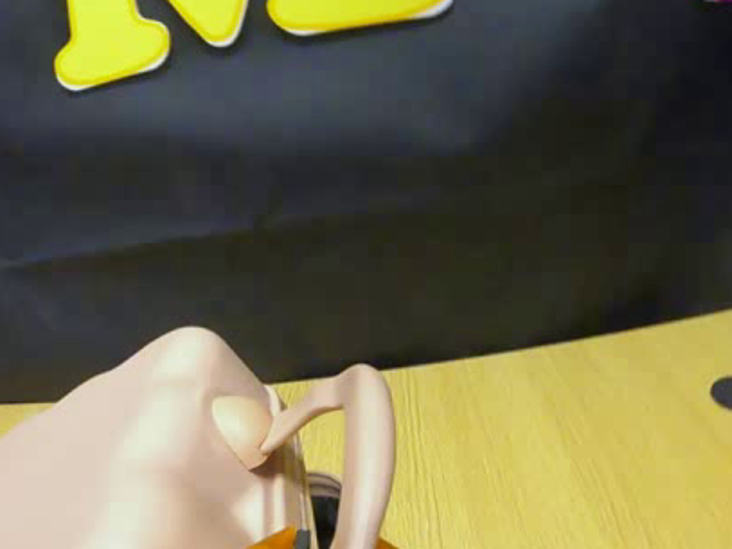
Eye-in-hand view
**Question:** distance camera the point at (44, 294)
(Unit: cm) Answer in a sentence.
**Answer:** The camera sees the point at (44, 294) at a depth of 48.7 centimeters.

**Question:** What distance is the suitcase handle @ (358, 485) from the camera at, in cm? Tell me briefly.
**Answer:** The depth of the suitcase handle @ (358, 485) is 10.8 centimeters.

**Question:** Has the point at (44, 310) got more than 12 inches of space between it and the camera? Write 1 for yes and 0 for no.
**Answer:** 1

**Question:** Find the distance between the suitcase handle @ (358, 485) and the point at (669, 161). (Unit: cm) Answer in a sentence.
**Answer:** From the suitcase handle @ (358, 485) to the point at (669, 161) it is 45.9 centimeters.

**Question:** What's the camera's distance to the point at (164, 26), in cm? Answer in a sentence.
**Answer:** From the lens, the point at (164, 26) is about 39.9 centimeters away.

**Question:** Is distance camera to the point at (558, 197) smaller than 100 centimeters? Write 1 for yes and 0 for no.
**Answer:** 1

